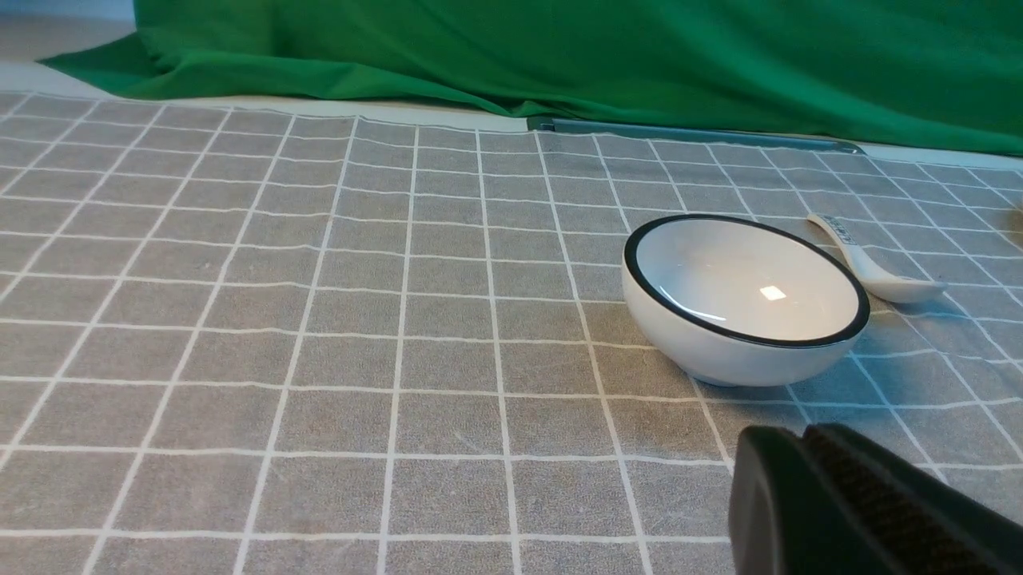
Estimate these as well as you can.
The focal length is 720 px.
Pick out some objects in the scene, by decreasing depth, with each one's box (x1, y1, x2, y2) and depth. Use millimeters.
- green cloth: [43, 0, 1023, 154], 632 mm
- white spoon: [807, 213, 947, 303], 423 mm
- white bowl: [622, 214, 870, 387], 368 mm

